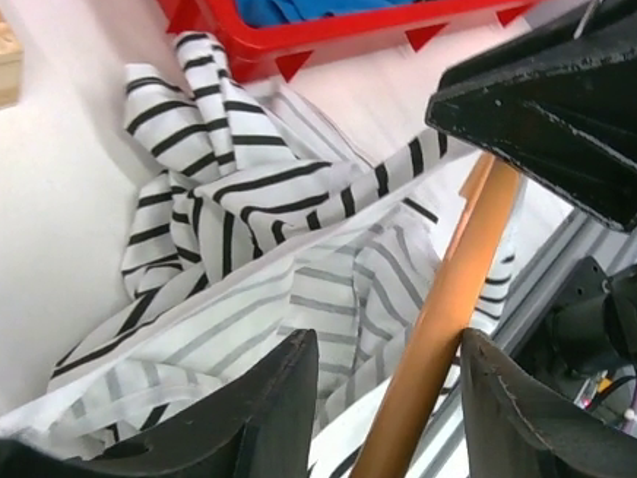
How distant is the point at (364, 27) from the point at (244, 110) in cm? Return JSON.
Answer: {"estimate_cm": 11.9}
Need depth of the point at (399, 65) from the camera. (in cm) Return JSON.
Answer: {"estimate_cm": 50.4}
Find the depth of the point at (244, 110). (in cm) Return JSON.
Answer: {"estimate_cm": 32.5}
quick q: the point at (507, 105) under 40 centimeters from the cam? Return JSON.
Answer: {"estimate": true}
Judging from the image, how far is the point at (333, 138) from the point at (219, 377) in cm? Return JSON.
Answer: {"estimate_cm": 19.8}
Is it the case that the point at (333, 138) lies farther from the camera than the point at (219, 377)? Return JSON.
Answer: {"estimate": true}
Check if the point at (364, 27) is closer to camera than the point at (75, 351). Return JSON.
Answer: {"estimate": false}
